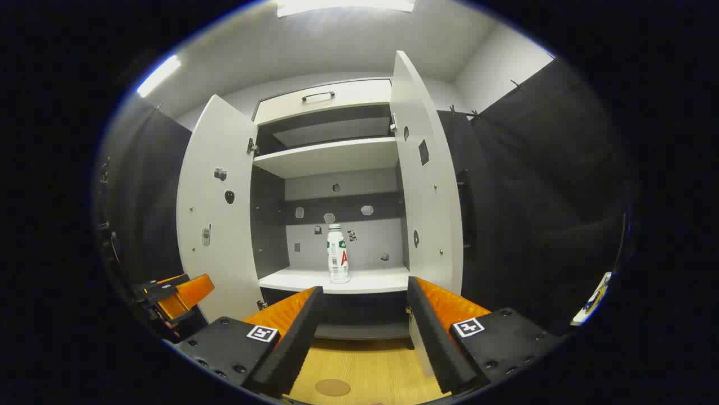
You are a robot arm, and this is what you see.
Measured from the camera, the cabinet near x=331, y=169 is 0.759 m away.
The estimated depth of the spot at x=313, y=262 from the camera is 0.809 m.
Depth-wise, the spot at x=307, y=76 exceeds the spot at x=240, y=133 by 1.196 m.
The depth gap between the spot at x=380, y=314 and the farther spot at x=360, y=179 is 0.248 m.
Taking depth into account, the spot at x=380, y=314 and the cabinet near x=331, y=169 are 0.725 m apart.
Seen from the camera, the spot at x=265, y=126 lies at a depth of 0.567 m.
